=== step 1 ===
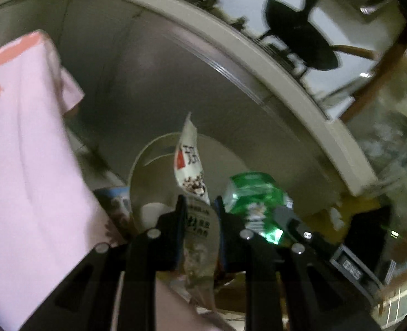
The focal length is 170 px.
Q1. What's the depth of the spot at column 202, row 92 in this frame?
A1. Roughly 342 mm

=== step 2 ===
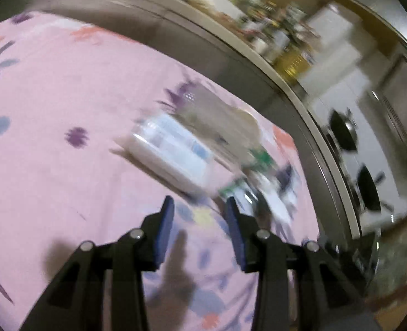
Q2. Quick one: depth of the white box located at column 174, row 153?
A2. Roughly 167 mm

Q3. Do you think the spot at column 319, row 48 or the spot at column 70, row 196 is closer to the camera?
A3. The spot at column 70, row 196

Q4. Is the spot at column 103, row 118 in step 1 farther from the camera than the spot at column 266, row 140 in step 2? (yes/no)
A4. Yes

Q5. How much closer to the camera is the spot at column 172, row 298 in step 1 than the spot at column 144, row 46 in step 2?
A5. 180 mm

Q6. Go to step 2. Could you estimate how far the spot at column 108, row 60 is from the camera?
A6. Roughly 202 mm

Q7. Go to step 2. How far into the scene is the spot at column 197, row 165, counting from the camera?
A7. Roughly 178 mm

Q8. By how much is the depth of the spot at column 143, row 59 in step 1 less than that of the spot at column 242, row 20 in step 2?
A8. 461 mm

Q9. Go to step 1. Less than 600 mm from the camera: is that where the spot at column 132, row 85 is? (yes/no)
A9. Yes

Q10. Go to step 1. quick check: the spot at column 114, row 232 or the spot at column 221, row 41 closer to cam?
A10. The spot at column 114, row 232

